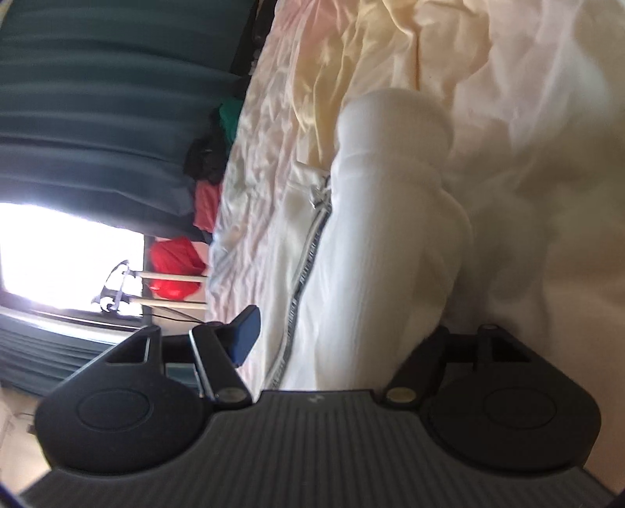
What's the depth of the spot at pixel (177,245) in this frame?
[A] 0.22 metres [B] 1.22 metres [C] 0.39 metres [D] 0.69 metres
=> B
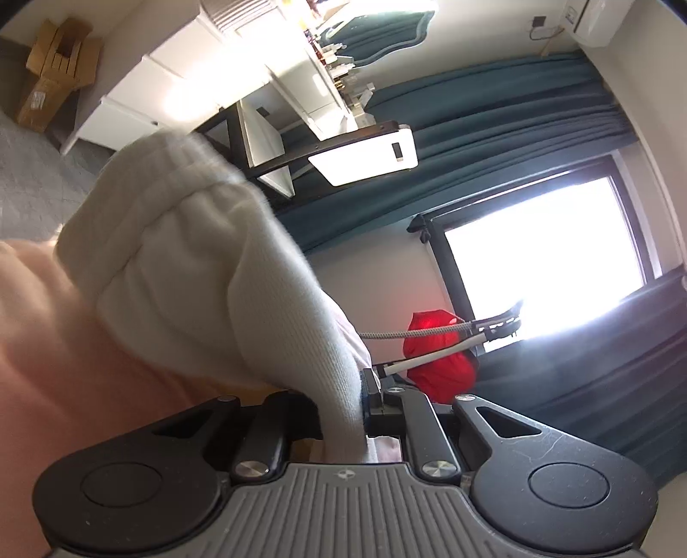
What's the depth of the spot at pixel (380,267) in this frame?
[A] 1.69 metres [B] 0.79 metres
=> A
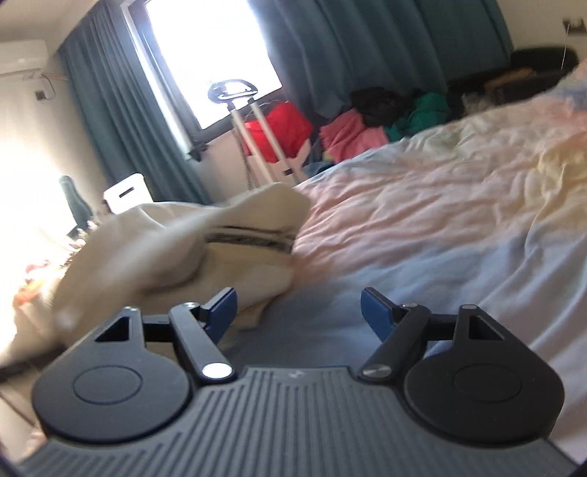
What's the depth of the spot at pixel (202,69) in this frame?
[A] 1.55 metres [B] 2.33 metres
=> A
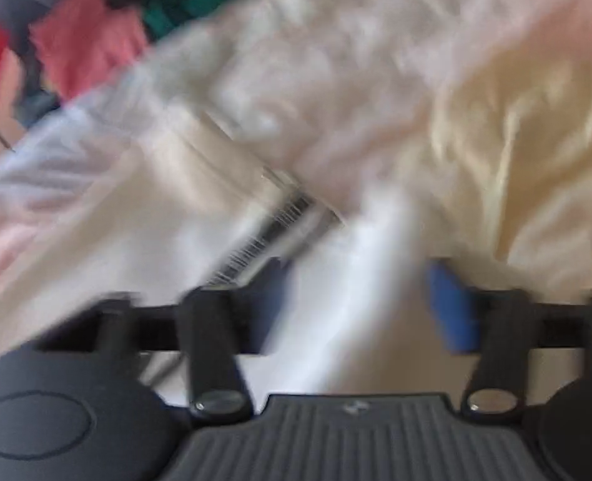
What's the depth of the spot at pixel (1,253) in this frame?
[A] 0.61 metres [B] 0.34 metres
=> B
